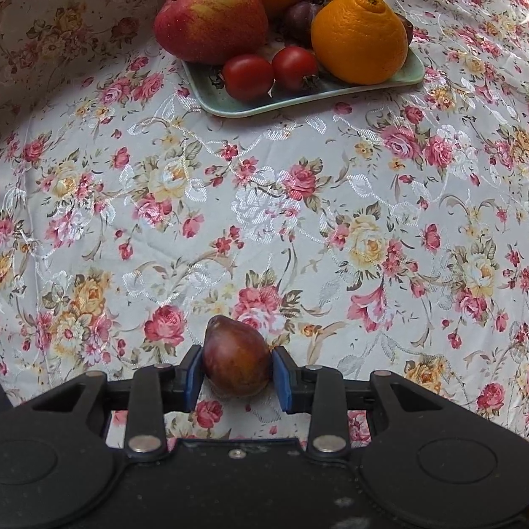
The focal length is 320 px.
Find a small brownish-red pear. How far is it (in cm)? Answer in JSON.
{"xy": [236, 363], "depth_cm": 11.8}
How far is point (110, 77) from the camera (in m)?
0.203
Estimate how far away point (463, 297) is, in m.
0.157
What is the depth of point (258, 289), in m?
0.168
